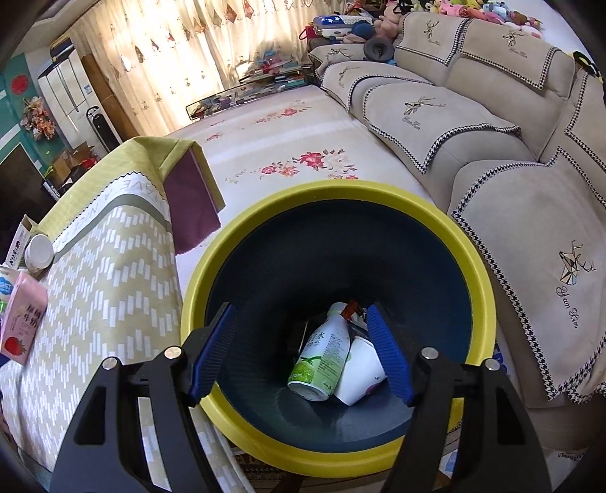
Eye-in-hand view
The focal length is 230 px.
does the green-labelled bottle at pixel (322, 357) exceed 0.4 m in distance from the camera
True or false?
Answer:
False.
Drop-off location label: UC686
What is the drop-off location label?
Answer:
The drop-off location label is UC686.
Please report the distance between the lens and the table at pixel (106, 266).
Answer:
Estimated at 0.145 m.
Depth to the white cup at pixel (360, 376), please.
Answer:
Somewhere near 0.268 m.
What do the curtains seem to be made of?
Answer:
They seem to be made of a thin, light fabric.
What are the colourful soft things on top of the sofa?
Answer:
They look like stuffed toys.
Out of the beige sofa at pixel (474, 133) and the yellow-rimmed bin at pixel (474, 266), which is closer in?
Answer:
The nearer one is the yellow-rimmed bin.
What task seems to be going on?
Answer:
The gripper seems to be putting rubbish into a bin or taking it out.
